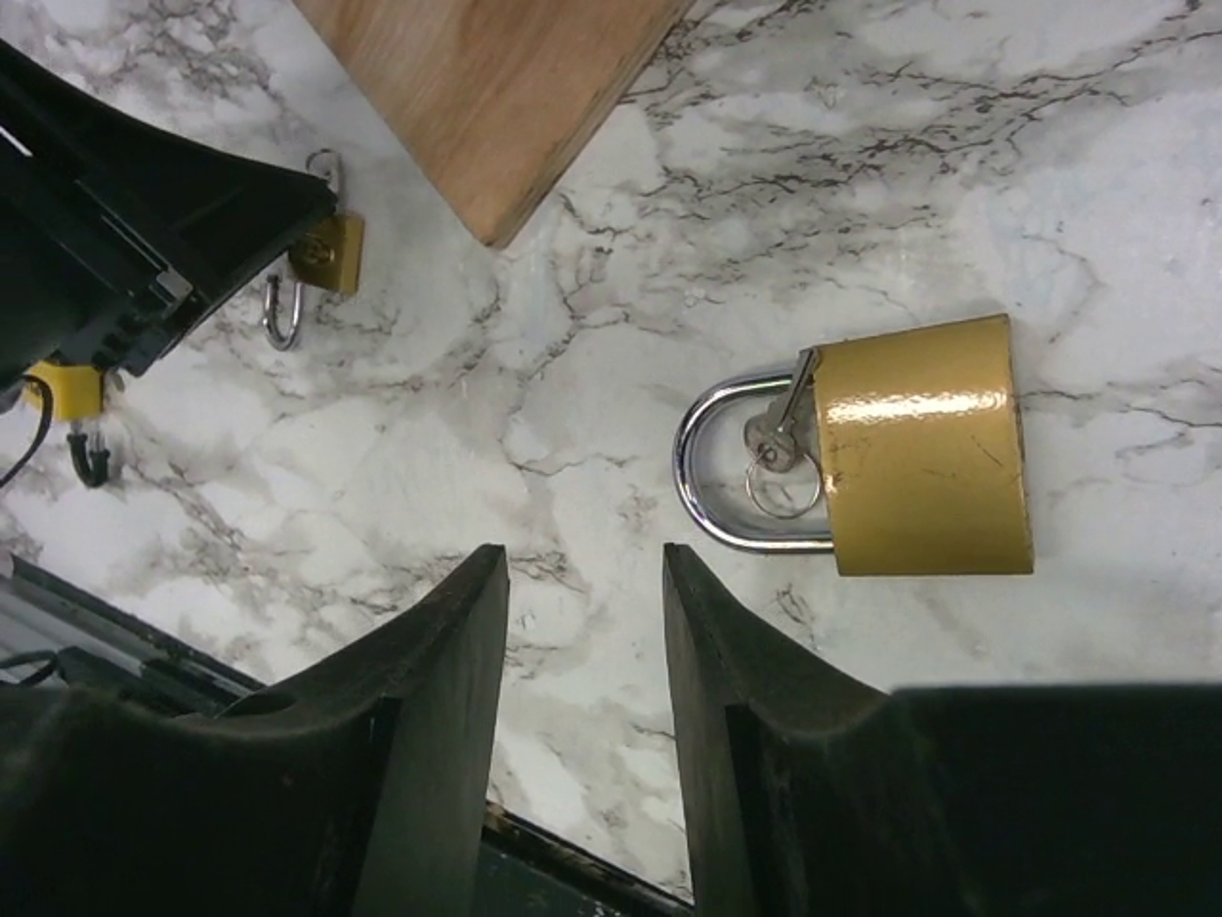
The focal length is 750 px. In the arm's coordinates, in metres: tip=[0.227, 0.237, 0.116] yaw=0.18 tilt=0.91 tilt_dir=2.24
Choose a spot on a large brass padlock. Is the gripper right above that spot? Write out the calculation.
Large brass padlock: at (923, 447)
Going straight down, the gripper lands at: (766, 495)
Gap right in the image ≈ 0.049 m
Gap up in the image ≈ 0.019 m
Image right, in the arm's axes = (cos(yaw), sin(yaw)) = (cos(0.18), sin(0.18)) = (0.984, 0.179)
Image up, in the arm's axes = (-sin(yaw), cos(yaw)) = (-0.179, 0.984)
Move = gap right × image right + gap up × image up = 0.049 × (0.984, 0.179) + 0.019 × (-0.179, 0.984) = (0.045, 0.027) m
Goal = tip + move = (0.227, 0.237) + (0.045, 0.027) = (0.272, 0.264) m
Distance to move = √(0.045² + 0.027²) = 0.052 m
Lined up (within 0.02 m)? 0.052 ≥ 0.02, so no
